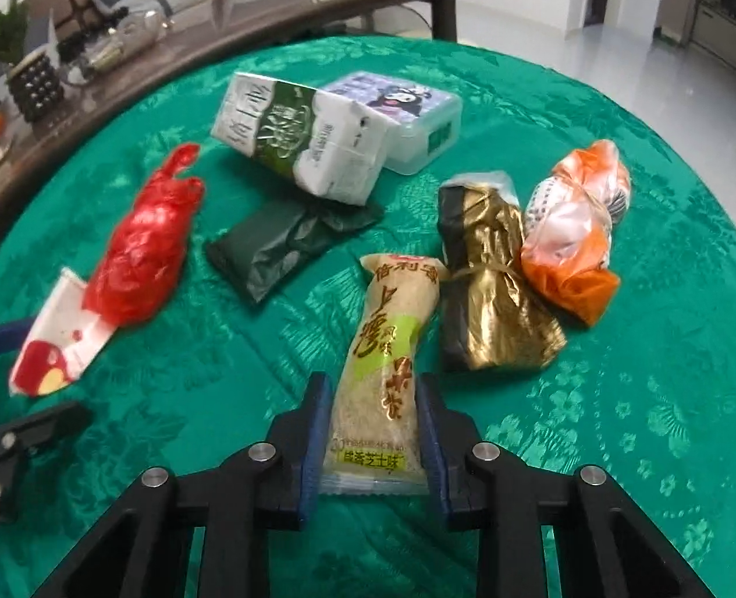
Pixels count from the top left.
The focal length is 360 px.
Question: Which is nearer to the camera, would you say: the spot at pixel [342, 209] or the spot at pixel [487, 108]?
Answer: Looks like the spot at pixel [342, 209].

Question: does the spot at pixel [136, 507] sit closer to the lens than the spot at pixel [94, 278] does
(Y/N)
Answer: Y

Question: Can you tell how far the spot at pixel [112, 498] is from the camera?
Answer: Depth: 111mm.

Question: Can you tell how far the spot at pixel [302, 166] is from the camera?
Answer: It's roughly 153mm from the lens.

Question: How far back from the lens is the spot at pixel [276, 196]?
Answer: I'd estimate 181mm.

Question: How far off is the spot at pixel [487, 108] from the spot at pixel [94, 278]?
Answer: 281mm or so.

